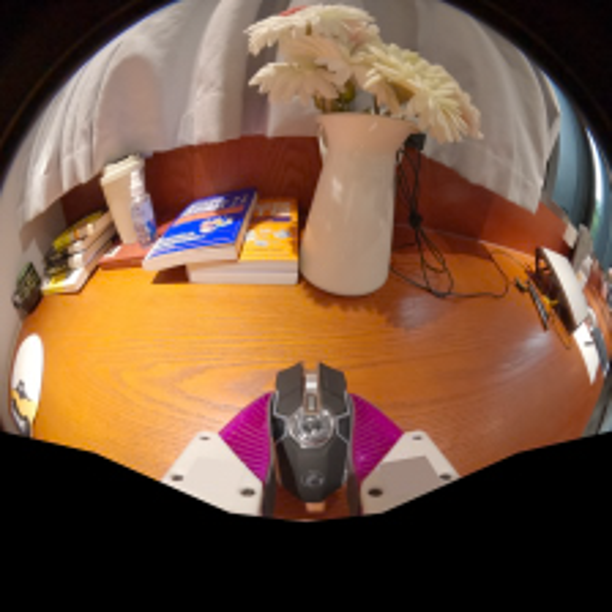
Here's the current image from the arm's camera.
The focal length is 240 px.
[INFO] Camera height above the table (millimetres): 206
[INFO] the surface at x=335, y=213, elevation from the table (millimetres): 102
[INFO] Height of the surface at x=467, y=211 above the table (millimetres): 71
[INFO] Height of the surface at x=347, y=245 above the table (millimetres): 70
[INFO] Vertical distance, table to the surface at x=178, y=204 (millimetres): 47
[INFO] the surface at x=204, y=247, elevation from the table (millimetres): 58
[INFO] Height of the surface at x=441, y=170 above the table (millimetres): 150
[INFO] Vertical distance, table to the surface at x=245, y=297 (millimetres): 0
